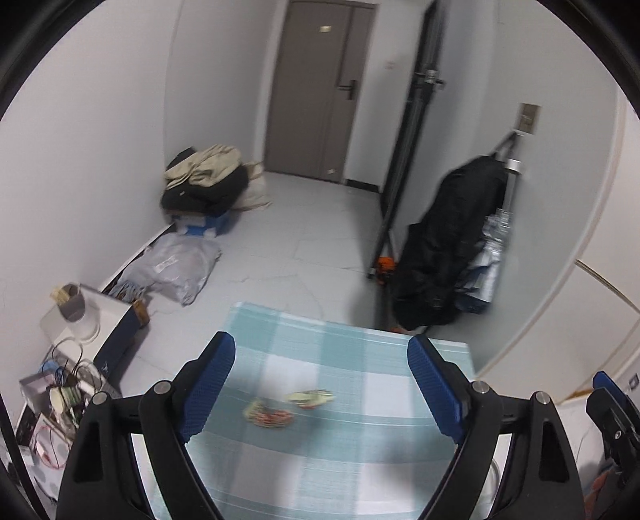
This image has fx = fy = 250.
From where the picture was taken, the checked tablecloth seen at (359,452) is about 25 centimetres away.
Of the pair pixel (364,395) and pixel (301,154), the one farther out is pixel (301,154).
Measured from the camera, pixel (210,326) is 84 centimetres away.
For pixel (389,420) versus pixel (176,128), the deeper object is pixel (176,128).
Pixel (220,237) has a depth from the camera of 129 centimetres.
The distance from the camera to pixel (245,180) is 125 centimetres.
The vector from the checked tablecloth seen at (359,452) to pixel (220,237) has a length of 128 centimetres.
